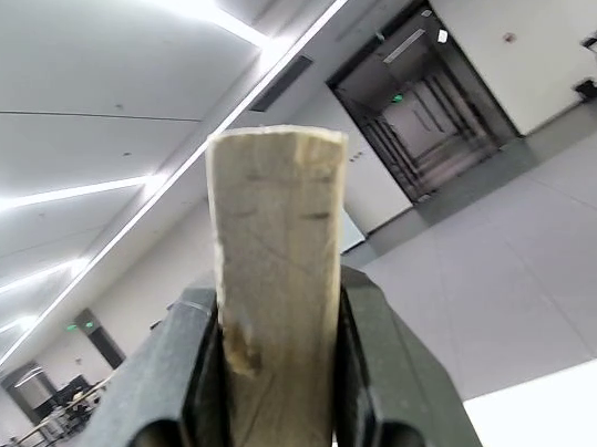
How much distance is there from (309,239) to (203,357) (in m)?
0.03

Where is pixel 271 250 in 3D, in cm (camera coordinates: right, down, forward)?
(-0.5, 0.5, 6.4)

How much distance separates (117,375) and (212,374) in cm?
1.6

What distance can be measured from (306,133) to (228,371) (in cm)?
4.9

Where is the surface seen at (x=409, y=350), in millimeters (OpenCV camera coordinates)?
(21, 24, 62)

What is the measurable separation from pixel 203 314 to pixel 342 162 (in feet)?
0.14

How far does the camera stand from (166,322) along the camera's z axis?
0.07 meters

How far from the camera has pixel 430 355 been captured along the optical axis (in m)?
0.06

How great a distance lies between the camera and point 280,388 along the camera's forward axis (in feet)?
0.22

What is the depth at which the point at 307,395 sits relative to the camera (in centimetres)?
6.8

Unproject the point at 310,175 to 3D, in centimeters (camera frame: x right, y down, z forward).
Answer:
(0.2, -0.9, 6.3)

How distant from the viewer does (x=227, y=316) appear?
6.5 centimetres

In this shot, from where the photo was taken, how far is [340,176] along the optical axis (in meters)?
0.06

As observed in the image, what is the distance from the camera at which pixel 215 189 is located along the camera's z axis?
0.208ft

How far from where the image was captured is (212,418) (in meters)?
0.06

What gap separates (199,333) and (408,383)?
3.9cm

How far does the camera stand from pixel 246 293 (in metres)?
0.06

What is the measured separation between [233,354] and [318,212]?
33 millimetres

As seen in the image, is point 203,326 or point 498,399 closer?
point 203,326

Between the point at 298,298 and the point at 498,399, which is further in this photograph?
the point at 498,399
